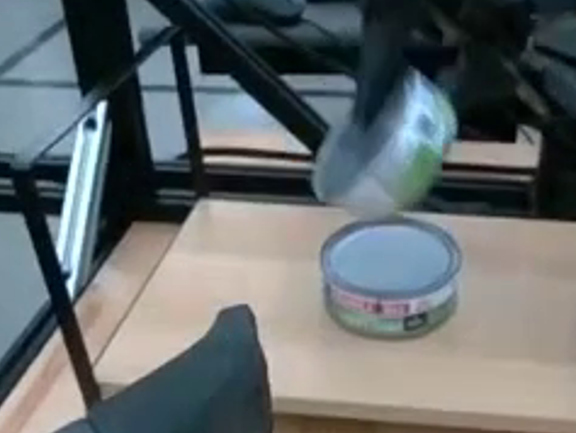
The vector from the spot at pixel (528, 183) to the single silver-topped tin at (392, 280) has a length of 259mm.
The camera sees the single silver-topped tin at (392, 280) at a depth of 442mm.
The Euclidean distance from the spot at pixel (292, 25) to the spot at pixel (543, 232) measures 443mm.
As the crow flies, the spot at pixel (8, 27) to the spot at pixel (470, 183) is 3815mm.
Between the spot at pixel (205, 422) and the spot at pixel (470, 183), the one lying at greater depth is the spot at pixel (470, 183).
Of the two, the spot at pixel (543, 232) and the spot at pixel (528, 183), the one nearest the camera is the spot at pixel (543, 232).
